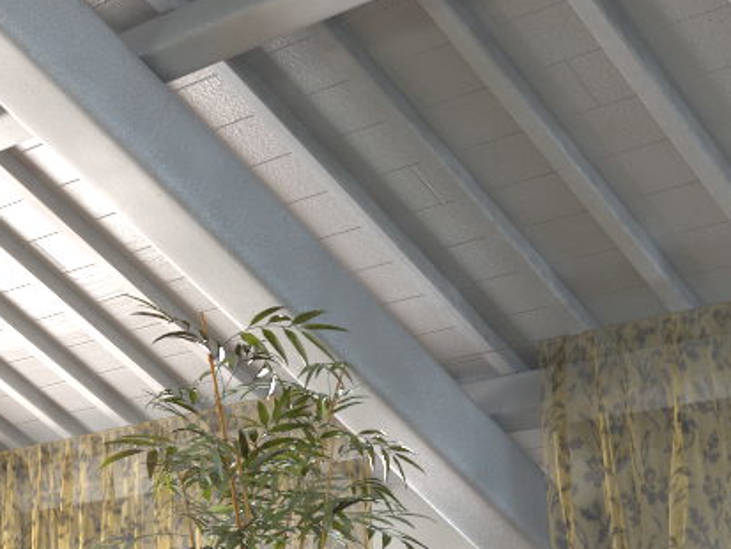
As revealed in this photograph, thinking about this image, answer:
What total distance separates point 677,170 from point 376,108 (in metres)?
1.00

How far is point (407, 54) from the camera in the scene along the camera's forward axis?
16.4 feet

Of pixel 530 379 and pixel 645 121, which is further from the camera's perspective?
pixel 530 379

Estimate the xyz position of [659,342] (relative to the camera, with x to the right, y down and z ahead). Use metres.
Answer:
(2.27, 0.53, 12.07)

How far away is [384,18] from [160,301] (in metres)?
2.05

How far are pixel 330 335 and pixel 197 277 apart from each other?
495 mm

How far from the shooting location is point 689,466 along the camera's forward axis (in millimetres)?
11906

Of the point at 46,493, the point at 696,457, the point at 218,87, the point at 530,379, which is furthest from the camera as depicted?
the point at 46,493

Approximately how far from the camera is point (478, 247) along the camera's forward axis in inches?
223

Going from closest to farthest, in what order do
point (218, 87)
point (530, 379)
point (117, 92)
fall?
point (117, 92)
point (218, 87)
point (530, 379)

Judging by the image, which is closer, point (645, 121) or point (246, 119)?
point (645, 121)

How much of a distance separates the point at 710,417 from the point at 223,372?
6.15 metres

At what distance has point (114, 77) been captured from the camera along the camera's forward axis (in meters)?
4.87

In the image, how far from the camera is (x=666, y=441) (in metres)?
12.3

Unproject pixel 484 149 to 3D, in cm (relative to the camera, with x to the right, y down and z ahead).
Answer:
(40, -42, 525)

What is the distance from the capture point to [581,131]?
199 inches

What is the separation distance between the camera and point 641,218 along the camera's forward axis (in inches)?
208

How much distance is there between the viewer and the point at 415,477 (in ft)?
19.4

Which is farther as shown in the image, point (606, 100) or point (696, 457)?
point (696, 457)

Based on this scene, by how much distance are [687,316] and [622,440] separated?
48.9 inches

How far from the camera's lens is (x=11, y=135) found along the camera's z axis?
553 centimetres

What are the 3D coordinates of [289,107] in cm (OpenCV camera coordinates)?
(-26, -57, 538)

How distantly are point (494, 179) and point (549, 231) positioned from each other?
11.5 inches
